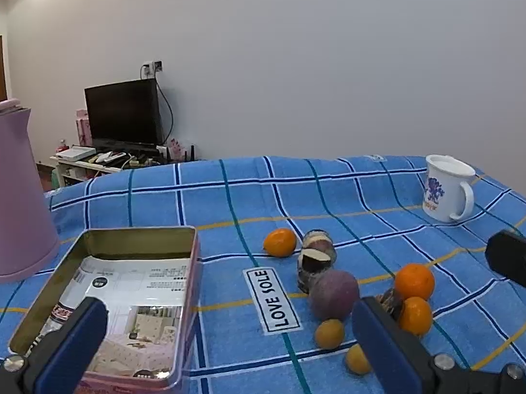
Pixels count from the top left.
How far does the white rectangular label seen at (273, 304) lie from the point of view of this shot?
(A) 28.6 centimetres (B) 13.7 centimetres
A
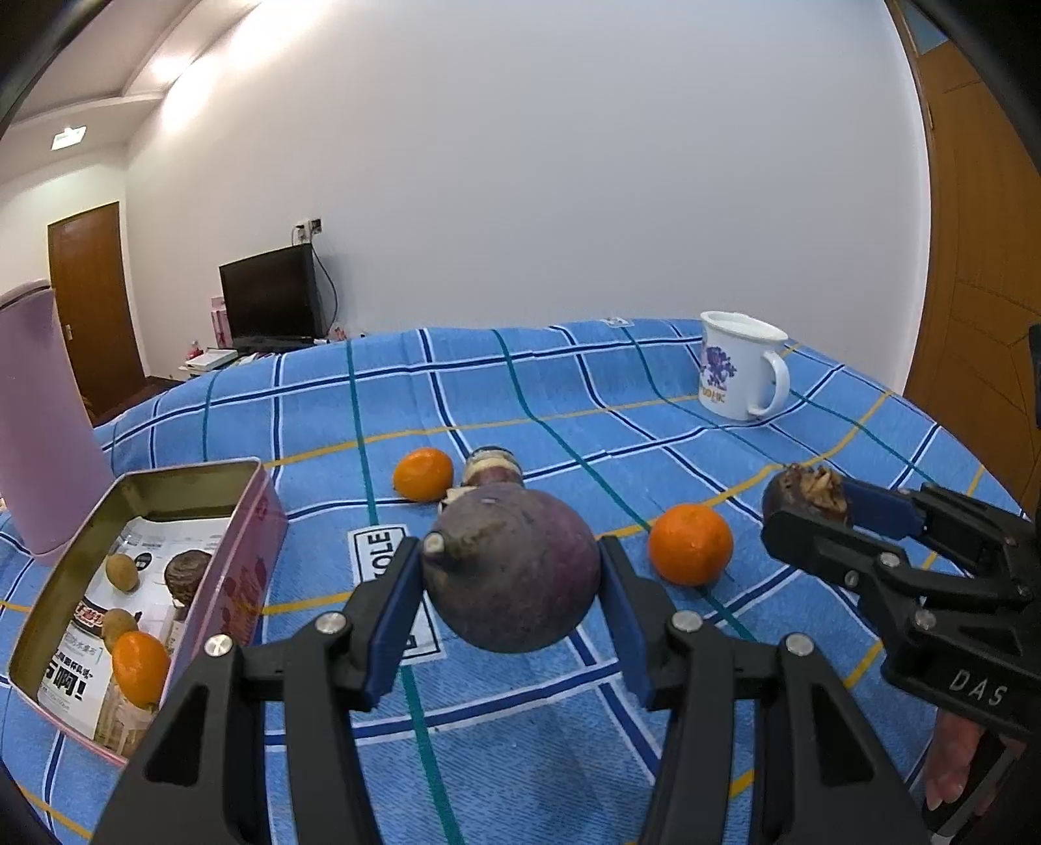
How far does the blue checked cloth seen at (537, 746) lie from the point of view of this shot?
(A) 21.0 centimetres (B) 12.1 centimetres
B
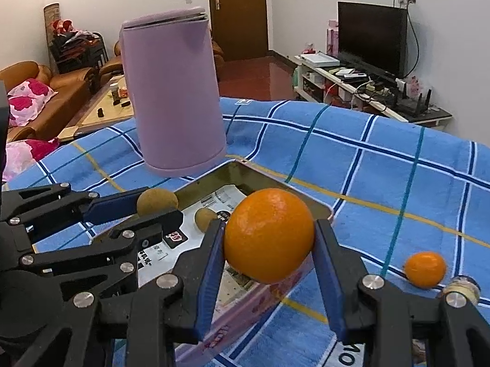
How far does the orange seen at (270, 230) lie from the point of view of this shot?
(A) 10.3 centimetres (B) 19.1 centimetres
A
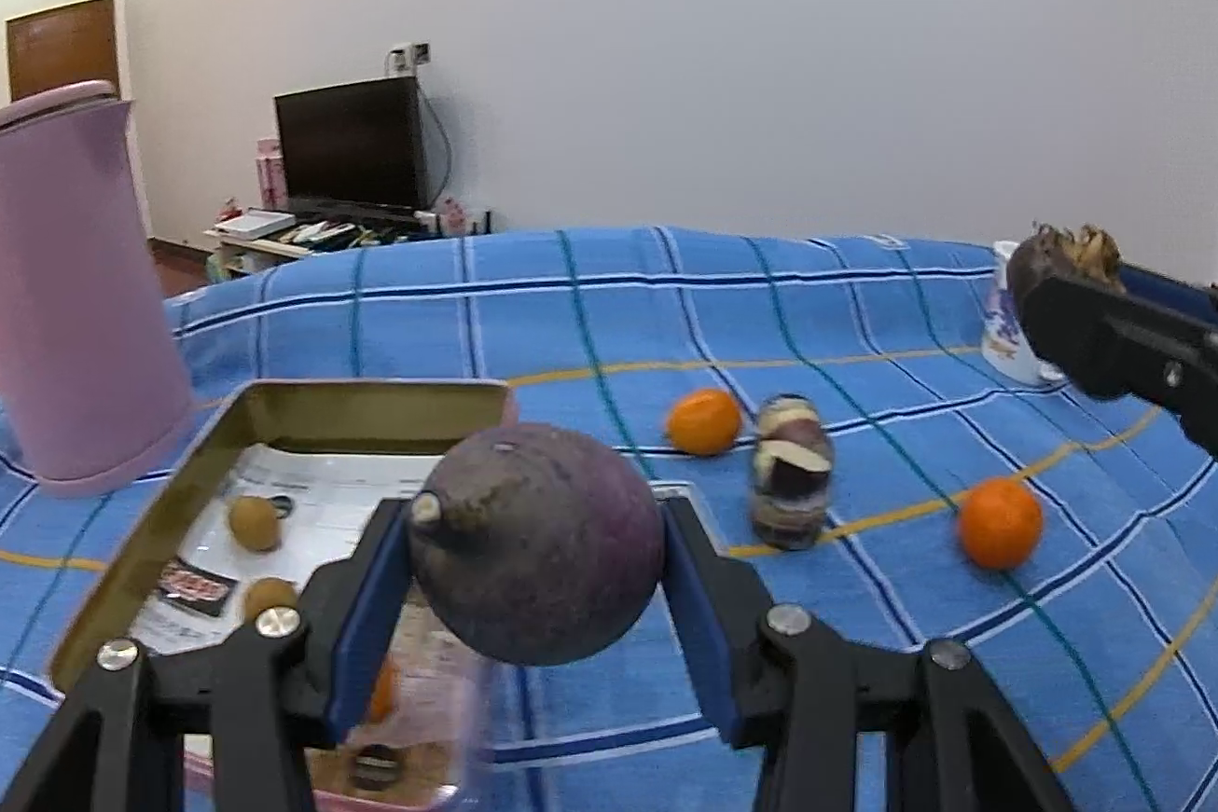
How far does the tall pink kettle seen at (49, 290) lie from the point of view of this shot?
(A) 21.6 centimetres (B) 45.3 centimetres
A
